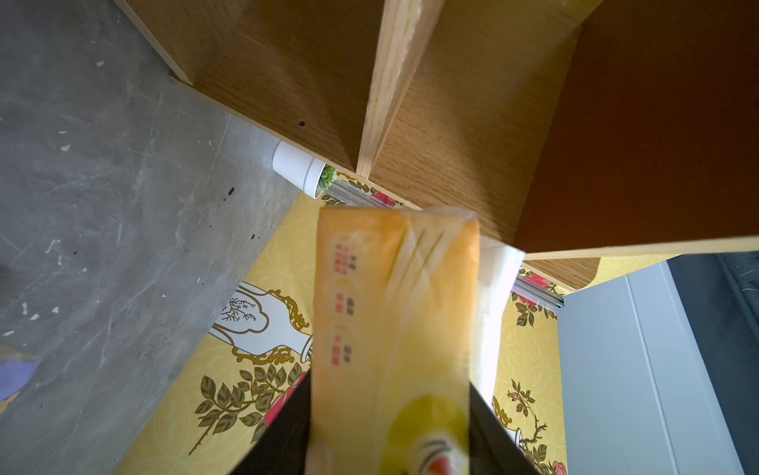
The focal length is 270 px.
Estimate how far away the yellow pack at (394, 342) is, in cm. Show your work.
Physical span ≈ 4.1 cm
Edges: (314, 338), (469, 346)
Apparent span = √((469 − 314)² + (346 − 338)²) = 155 px
Distance = focal length × physical span / apparent span = 270 × 4.1 / 155 = 7.1 cm
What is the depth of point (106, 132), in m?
0.182
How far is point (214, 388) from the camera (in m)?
0.544
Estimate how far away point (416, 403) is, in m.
0.068
